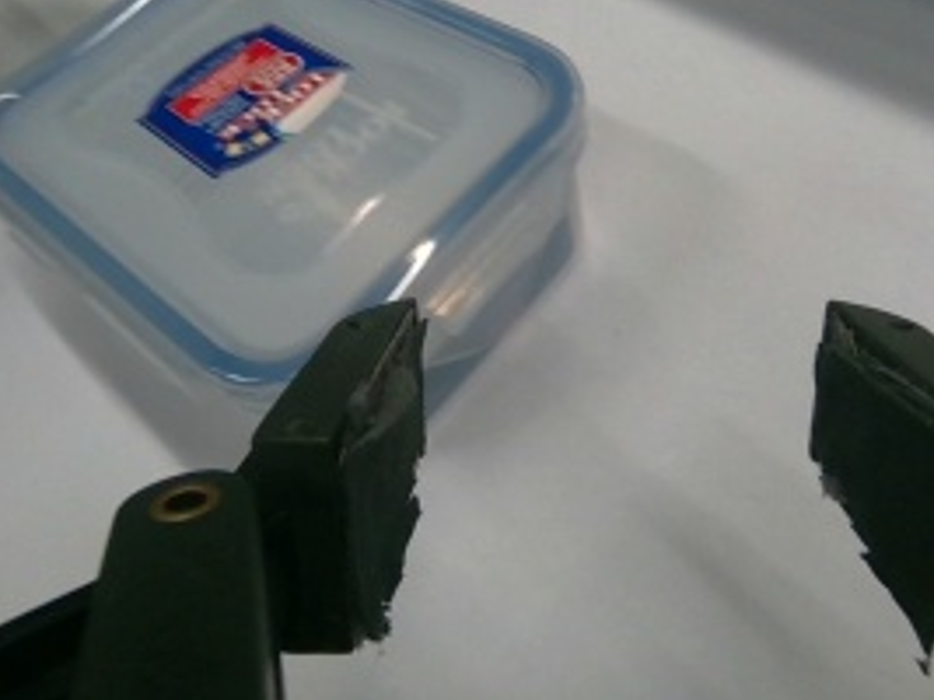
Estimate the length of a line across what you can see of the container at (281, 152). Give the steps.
Real span ≈ 12.8 cm
Edges: (28, 66), (545, 282)
Span in the image = √((545 - 28)² + (282 - 66)²) = 560 px
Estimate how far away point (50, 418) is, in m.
0.184
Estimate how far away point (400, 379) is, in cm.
8.7
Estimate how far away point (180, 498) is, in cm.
6.6
